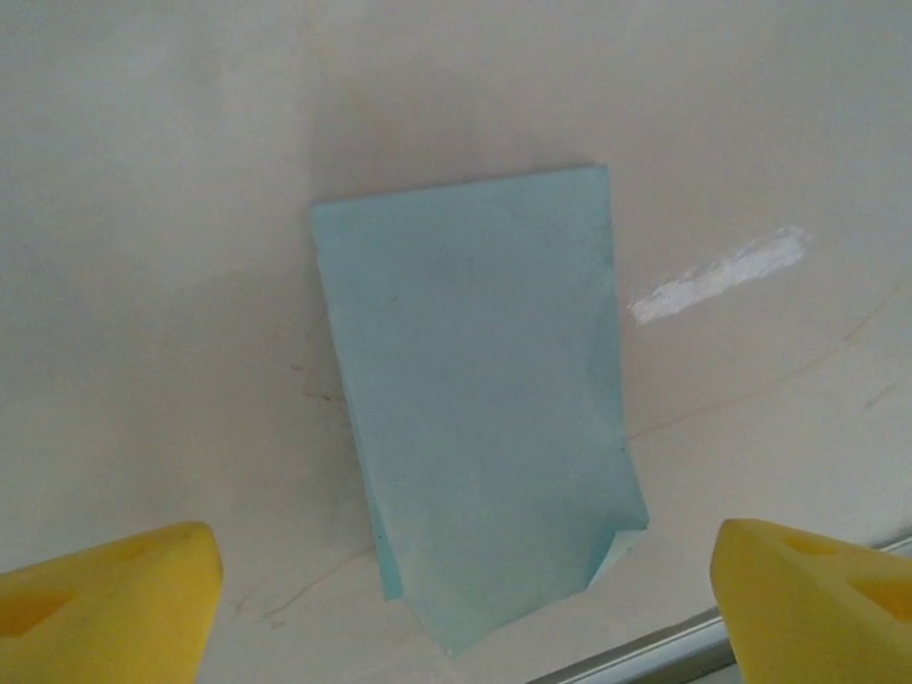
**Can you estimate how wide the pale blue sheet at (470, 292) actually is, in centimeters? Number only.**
5.3

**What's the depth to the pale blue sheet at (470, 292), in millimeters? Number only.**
101

